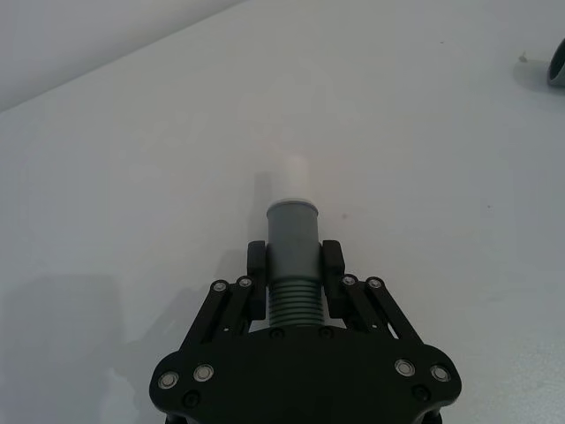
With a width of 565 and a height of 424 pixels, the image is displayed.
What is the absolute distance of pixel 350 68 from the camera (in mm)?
248

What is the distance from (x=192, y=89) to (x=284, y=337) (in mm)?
209

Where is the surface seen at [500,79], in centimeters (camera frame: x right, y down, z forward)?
(14.4, -8.9, 22.7)

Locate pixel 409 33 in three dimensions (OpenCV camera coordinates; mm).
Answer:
(96, -135, 258)

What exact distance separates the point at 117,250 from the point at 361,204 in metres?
0.14

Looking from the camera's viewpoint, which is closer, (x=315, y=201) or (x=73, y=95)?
(x=315, y=201)

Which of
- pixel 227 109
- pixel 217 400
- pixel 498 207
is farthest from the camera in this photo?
pixel 227 109

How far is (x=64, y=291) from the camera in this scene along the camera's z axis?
0.618 feet

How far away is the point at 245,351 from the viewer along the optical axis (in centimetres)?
10.5

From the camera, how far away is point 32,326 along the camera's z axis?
0.592 feet

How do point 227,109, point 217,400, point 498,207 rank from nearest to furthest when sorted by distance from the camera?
point 217,400
point 498,207
point 227,109

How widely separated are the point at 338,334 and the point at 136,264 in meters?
0.13

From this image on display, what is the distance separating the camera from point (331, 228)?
189mm

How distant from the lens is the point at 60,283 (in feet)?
0.63

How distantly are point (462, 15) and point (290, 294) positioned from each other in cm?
25.4

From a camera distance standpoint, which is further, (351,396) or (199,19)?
(199,19)

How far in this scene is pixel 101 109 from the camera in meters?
0.26

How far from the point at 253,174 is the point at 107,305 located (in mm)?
109

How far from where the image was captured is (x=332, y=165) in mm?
210

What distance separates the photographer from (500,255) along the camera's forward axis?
172 millimetres

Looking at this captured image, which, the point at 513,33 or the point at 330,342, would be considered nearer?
the point at 330,342

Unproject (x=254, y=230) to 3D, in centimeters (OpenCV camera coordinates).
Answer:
(-1.5, 0.9, 19.5)

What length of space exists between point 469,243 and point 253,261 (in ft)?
0.36
